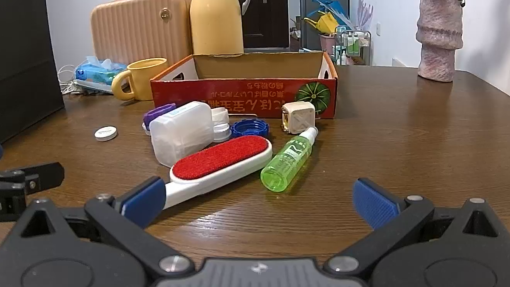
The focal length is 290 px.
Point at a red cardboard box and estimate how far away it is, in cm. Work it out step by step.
Location: (256, 82)
Endpoints: (150, 84), (336, 85)
Apparent size = sqrt((336 - 150)^2 + (85 - 84)^2) = 186 px
Physical size: about 32.2 cm
Distance = focal length * physical size / apparent size = 290 * 32.2 / 186 = 50.2 cm
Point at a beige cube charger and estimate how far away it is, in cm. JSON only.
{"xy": [299, 114], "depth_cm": 42.3}
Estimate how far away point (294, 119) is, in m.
0.424
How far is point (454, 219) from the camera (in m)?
0.066
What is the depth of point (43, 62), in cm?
53.0
